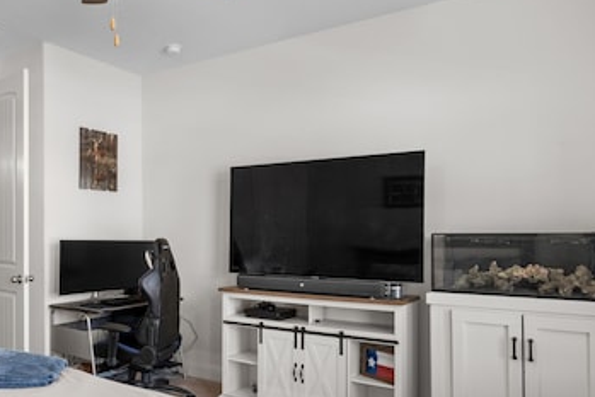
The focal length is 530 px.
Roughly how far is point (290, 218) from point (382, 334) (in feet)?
3.35

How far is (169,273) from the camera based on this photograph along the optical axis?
3352 mm

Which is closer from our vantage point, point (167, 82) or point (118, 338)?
point (118, 338)

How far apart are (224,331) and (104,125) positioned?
2.02 meters

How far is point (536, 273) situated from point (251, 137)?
7.22 ft

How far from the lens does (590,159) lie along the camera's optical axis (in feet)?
10.2

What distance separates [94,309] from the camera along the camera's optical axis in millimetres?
3594

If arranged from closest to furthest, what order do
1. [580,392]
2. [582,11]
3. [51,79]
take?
[580,392], [582,11], [51,79]

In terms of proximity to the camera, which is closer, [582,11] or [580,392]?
[580,392]

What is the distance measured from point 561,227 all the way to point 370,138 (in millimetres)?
1244

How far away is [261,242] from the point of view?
3.84 m

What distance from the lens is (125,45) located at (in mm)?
3916

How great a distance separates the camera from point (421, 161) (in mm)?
3301

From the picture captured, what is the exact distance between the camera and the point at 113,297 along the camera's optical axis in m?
4.16

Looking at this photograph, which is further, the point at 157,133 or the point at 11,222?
the point at 157,133

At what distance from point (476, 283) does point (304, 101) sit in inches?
69.7

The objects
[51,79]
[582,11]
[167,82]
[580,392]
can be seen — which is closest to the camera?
[580,392]

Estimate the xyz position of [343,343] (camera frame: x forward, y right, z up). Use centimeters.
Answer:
(324, 27, -89)

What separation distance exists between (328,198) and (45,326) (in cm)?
227

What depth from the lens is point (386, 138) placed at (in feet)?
12.0

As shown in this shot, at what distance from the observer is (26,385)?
5.63 feet

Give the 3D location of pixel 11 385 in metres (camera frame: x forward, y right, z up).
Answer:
(1.70, -1.01, -0.66)

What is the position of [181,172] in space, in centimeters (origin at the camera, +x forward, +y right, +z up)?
(445, -100, 22)
